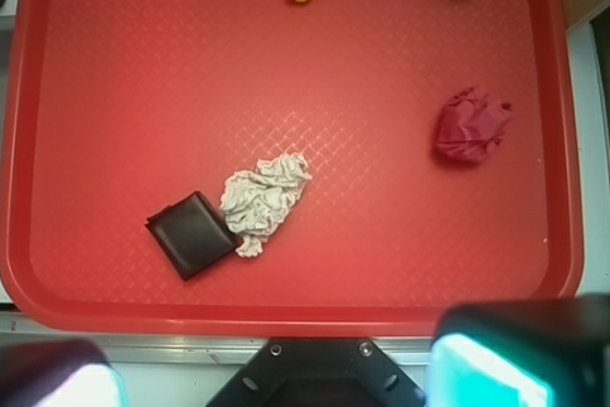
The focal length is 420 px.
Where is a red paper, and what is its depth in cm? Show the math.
Position in the image: (474, 119)
Edge pixels: (443, 114), (501, 136)
Apparent span = √((501 − 443)² + (136 − 114)²) = 62 px
Physical span ≈ 4.1 cm
Depth = focal length × physical span / apparent span = 420 × 4.1 / 62 = 27.8 cm
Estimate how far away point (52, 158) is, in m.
0.29
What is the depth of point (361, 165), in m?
0.29
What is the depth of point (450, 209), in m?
0.29
